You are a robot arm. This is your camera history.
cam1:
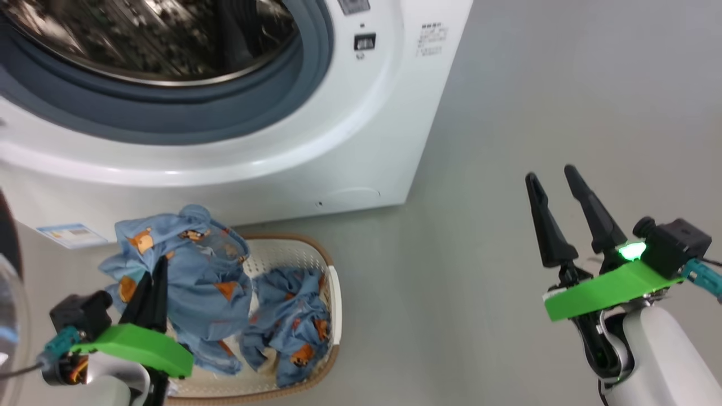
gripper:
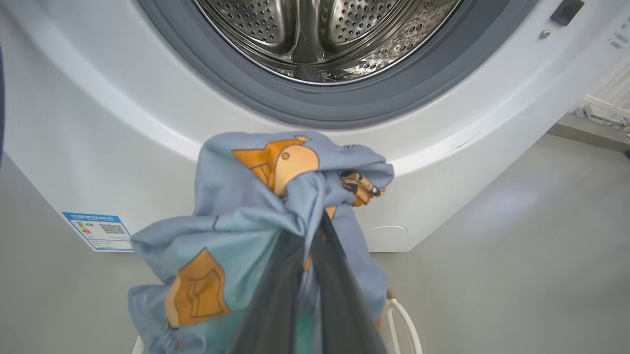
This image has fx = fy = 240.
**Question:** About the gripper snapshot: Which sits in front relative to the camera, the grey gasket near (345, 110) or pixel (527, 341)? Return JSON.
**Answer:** {"estimate": "grey gasket near (345, 110)"}

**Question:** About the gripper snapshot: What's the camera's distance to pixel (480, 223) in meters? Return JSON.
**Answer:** {"estimate_m": 0.619}

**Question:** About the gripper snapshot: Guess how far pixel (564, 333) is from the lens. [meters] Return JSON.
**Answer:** {"estimate_m": 0.460}

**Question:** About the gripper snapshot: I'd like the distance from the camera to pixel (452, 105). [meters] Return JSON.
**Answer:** {"estimate_m": 0.247}

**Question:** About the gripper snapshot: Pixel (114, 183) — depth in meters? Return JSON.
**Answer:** {"estimate_m": 0.243}

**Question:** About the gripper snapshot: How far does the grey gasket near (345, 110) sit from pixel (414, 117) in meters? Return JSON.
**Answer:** {"estimate_m": 0.078}

